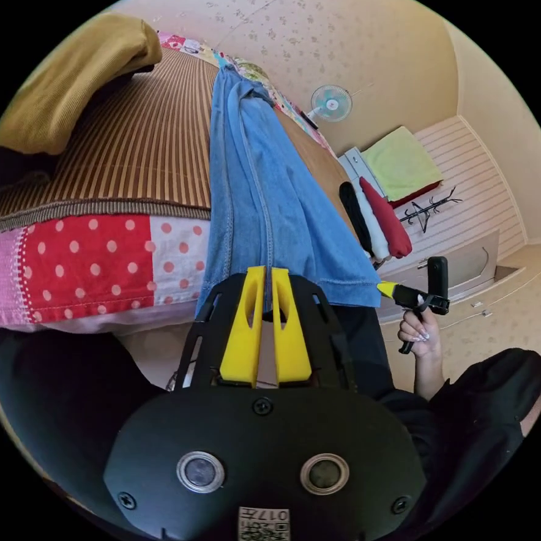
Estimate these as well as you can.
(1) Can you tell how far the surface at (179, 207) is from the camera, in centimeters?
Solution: 15.1 cm
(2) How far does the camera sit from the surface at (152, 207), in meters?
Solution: 0.130 m
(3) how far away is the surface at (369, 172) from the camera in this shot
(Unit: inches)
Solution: 69.7 in
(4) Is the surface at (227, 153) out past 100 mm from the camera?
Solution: yes
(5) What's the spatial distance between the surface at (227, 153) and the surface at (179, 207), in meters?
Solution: 0.150 m
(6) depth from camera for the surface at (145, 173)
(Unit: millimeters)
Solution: 132 mm
